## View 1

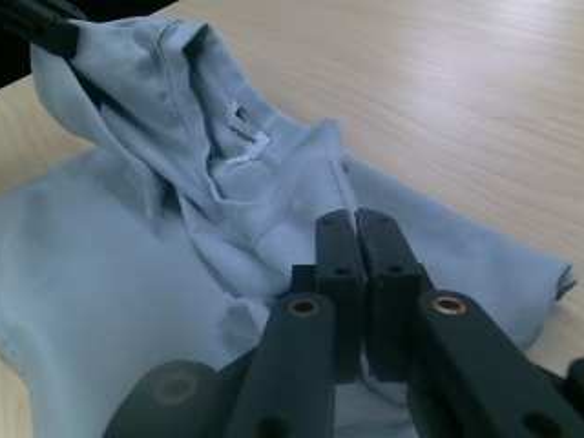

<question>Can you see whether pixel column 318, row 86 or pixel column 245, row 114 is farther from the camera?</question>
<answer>Pixel column 318, row 86 is deeper.</answer>
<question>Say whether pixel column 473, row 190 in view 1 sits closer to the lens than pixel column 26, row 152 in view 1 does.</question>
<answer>yes</answer>
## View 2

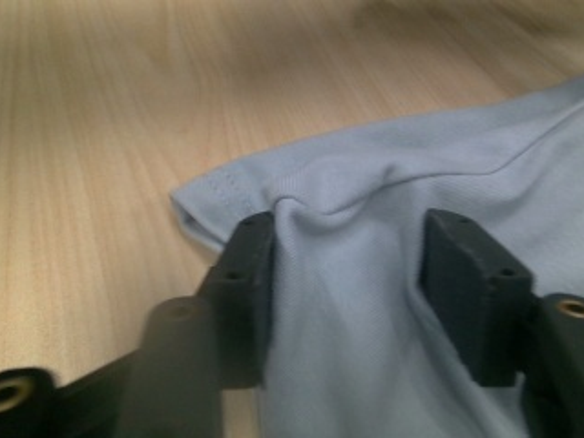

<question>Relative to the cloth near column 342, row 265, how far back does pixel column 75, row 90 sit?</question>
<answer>2.7 inches farther.</answer>
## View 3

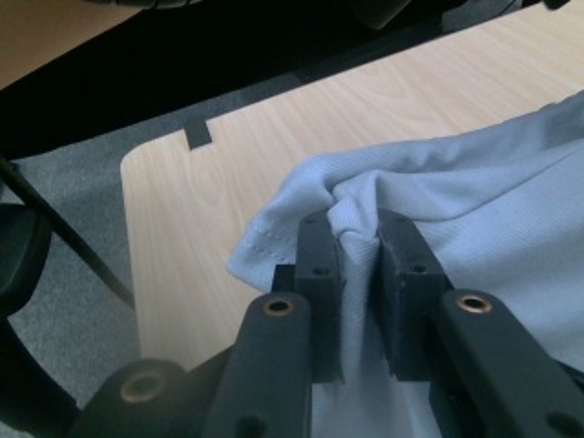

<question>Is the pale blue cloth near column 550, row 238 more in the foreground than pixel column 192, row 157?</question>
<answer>yes</answer>
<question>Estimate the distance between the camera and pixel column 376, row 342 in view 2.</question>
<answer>Roughly 3.3 inches from the viewpoint.</answer>
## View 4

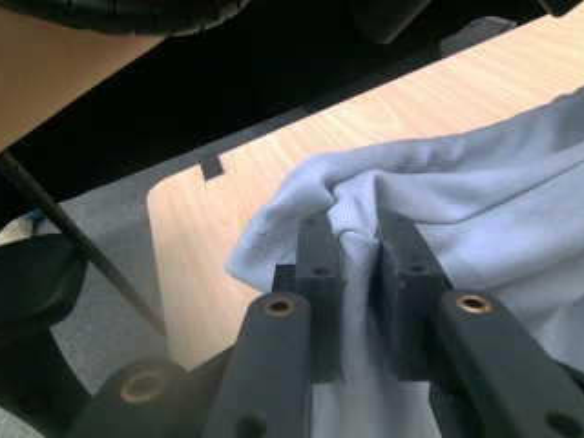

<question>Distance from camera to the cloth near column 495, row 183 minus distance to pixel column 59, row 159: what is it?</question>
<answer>About -48.9 inches.</answer>
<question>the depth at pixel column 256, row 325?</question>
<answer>2.6 inches.</answer>
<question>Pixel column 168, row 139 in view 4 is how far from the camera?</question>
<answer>57.0 inches from the camera.</answer>
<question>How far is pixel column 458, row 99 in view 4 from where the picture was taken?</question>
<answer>Looks like 15.4 inches.</answer>
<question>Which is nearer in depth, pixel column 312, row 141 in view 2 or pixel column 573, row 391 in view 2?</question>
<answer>Pixel column 573, row 391 in view 2 sits closer.</answer>
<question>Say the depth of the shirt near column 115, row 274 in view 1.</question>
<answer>Maybe 10.1 inches.</answer>
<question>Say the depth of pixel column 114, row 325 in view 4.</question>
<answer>The camera is 47.5 inches from pixel column 114, row 325 in view 4.</answer>
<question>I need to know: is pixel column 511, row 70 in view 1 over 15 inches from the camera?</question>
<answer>no</answer>
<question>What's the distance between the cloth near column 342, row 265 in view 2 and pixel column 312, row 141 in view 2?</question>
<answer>My estimate is 2.2 inches.</answer>
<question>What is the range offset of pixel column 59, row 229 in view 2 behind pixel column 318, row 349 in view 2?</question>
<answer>It's 1.7 inches deeper.</answer>
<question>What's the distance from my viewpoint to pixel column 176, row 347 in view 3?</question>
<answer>Approximately 9.1 inches.</answer>
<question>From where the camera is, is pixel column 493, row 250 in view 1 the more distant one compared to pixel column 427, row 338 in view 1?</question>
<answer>yes</answer>
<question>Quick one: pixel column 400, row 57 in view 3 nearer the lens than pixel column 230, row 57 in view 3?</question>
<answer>yes</answer>
